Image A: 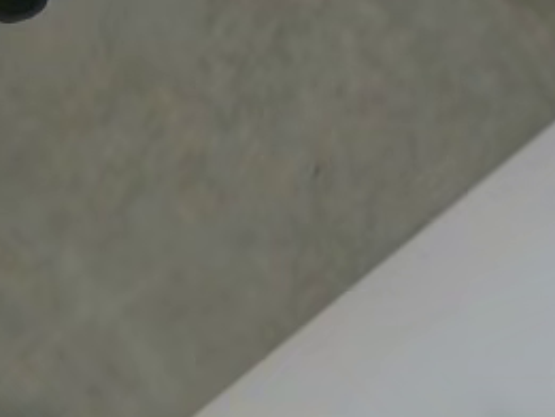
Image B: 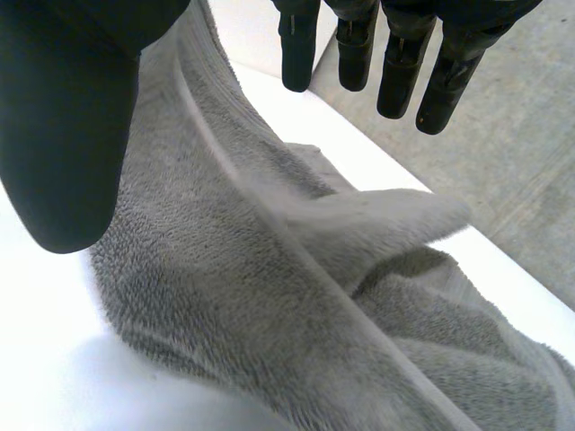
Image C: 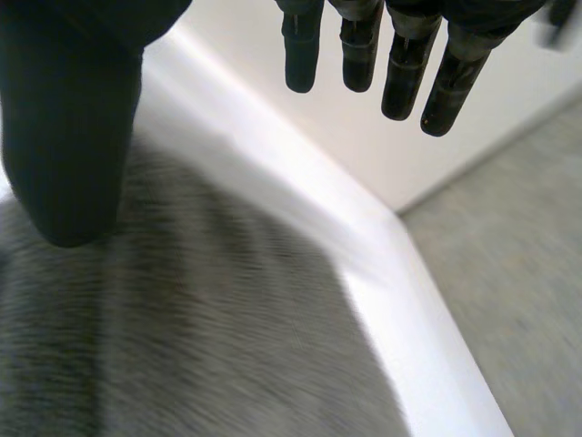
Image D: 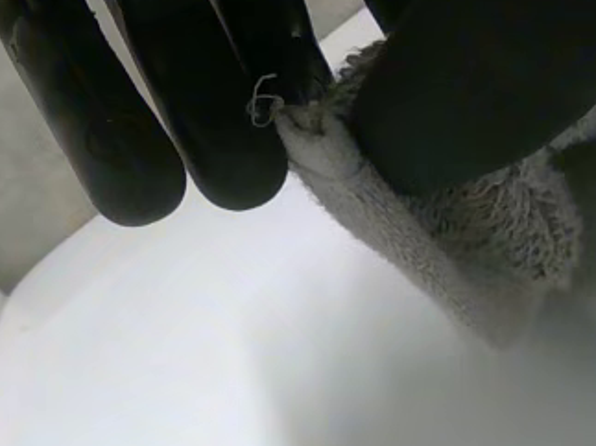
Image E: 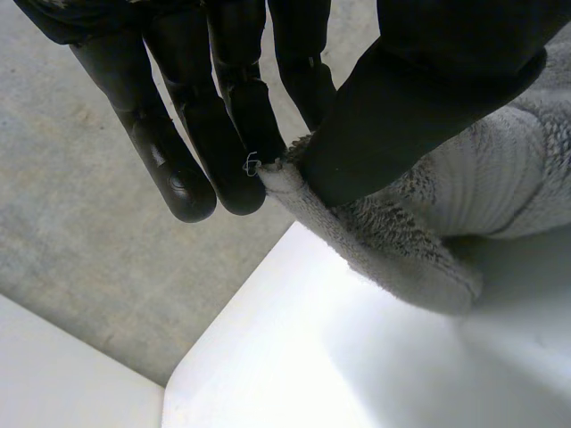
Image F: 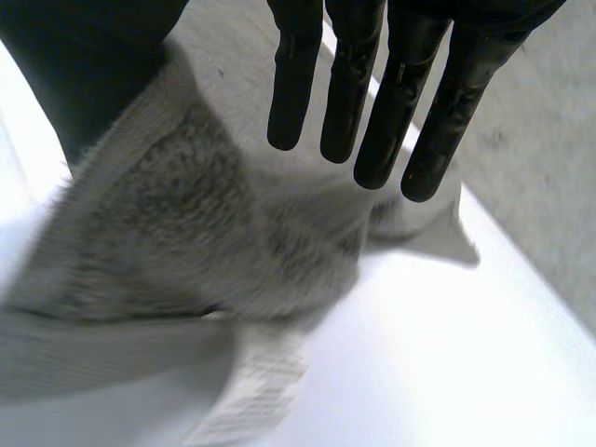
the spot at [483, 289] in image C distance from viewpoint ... 691 millimeters
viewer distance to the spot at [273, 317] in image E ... 508 millimeters
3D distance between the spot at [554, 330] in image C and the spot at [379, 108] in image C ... 482 millimeters
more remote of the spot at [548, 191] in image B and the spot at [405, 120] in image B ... The spot at [405, 120] in image B
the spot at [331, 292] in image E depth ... 434 millimeters
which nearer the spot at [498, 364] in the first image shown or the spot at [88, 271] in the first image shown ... The spot at [498, 364] in the first image shown
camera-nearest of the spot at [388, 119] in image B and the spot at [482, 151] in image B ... The spot at [482, 151] in image B
